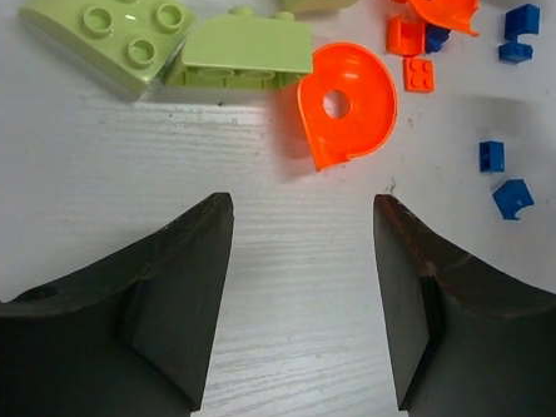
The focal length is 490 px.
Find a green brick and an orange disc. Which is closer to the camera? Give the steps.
Green brick: pixel (98, 5), depth ~ 15.4 cm
Orange disc: pixel (348, 69), depth ~ 20.7 cm
Depths: 15.4 < 20.7
Answer: green brick
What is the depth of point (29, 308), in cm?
6.2
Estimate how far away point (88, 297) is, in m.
0.071
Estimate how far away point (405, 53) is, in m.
0.235
